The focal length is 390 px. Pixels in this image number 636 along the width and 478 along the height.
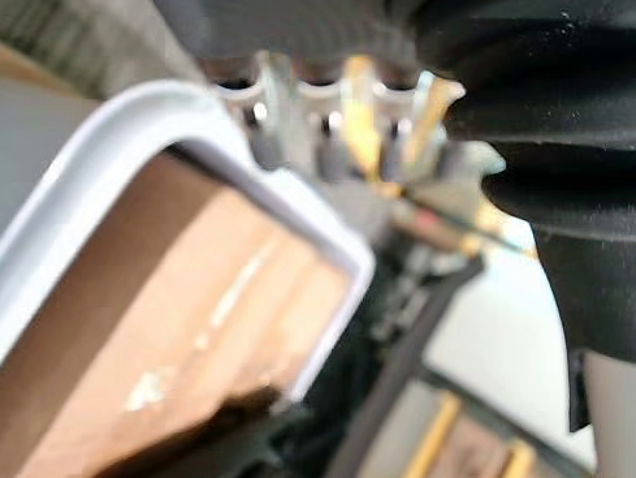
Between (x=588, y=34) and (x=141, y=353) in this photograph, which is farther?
(x=141, y=353)

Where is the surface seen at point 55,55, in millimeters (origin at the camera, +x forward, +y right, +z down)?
(604, -373, -261)

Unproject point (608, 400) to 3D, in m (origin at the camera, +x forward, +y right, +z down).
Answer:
(0.071, 0.056, 0.031)

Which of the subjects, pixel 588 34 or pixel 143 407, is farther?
pixel 143 407

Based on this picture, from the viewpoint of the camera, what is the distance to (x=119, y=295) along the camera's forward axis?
0.24 metres

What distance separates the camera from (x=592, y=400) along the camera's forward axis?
76 millimetres

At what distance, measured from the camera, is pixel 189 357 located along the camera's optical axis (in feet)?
0.98

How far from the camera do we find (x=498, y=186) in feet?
0.23

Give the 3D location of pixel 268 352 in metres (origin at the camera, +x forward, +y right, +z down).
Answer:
(0.419, -0.051, 0.121)

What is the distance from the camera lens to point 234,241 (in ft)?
0.91

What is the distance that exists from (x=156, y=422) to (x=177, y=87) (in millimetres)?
240

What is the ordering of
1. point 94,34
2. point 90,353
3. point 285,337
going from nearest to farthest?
point 90,353 < point 285,337 < point 94,34

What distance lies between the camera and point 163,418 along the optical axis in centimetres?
30.8

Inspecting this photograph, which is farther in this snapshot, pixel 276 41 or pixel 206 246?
pixel 206 246

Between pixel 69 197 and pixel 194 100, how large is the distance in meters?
0.08

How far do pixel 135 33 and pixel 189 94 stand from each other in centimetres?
55.9

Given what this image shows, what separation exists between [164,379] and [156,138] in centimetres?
17.1

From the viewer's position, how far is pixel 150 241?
0.819ft

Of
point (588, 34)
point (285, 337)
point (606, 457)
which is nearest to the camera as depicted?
point (588, 34)

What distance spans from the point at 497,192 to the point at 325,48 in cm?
5.0

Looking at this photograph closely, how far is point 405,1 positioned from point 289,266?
0.958 ft

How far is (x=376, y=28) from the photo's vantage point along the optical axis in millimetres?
82

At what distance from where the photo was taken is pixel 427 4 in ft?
0.20
